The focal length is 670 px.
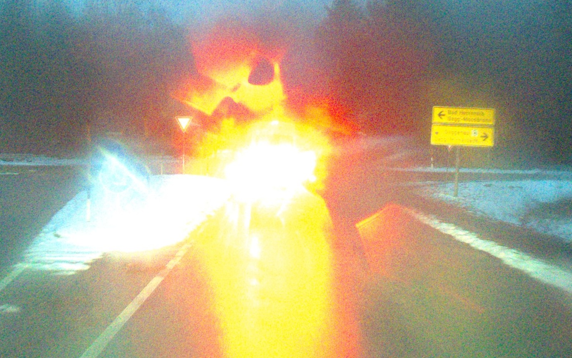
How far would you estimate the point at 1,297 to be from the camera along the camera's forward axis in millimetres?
7264

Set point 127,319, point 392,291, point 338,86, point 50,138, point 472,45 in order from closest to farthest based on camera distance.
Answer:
point 127,319
point 392,291
point 50,138
point 472,45
point 338,86

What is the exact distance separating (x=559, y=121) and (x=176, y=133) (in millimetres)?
19256

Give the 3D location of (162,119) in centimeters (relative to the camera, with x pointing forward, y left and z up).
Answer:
(3284, 604, 276)

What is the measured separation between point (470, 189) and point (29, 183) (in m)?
21.8

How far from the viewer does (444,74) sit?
2438cm

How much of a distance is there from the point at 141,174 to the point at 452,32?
15.8 meters

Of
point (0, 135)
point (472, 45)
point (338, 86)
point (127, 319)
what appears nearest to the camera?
point (127, 319)

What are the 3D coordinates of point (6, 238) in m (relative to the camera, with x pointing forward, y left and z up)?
(11.82, 4.89, -1.00)

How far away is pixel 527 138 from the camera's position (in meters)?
23.7

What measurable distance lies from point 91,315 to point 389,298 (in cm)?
324

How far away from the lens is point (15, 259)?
9671 millimetres

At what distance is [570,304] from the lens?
24.8ft

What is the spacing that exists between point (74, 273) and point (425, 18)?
18681 mm

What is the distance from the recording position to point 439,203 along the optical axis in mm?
21809

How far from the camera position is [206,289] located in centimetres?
785

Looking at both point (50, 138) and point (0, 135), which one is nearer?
point (50, 138)

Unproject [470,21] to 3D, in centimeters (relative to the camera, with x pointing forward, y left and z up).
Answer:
(2394, -661, 536)

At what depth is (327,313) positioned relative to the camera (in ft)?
22.7

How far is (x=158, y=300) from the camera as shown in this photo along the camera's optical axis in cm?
716

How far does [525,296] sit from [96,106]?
7660mm

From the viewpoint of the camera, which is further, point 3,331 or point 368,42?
point 368,42

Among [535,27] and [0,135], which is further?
[0,135]
